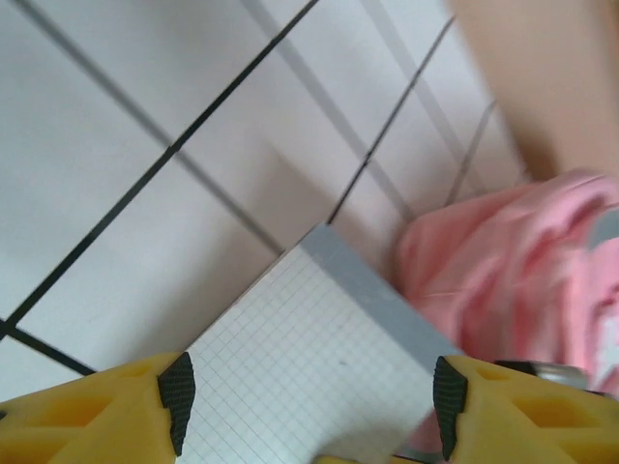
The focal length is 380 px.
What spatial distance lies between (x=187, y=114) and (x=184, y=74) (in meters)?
0.020

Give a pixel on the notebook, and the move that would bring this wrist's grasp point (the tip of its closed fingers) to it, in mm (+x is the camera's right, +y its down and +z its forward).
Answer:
[309, 358], offset (0, 20, 75)

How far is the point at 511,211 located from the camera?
0.856ft

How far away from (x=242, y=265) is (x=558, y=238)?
0.764 ft

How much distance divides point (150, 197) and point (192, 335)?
0.070 m

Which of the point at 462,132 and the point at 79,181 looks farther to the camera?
the point at 462,132

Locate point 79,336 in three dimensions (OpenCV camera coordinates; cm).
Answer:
(-9.4, 4.2, 15.7)

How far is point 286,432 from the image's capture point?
0.159m

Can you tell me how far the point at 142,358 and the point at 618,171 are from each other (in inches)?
20.22

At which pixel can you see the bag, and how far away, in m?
[503, 280], 0.234 m

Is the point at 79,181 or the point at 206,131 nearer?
the point at 79,181

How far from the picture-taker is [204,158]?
0.645 ft

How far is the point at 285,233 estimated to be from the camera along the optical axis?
227mm

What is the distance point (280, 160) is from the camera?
0.227 meters

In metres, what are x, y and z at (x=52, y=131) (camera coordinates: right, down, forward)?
(-0.104, -0.042, 0.155)

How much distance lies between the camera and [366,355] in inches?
6.85

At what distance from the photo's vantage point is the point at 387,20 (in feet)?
0.982

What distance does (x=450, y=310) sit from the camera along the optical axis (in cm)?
22.0

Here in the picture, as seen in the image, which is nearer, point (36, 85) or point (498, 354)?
point (36, 85)
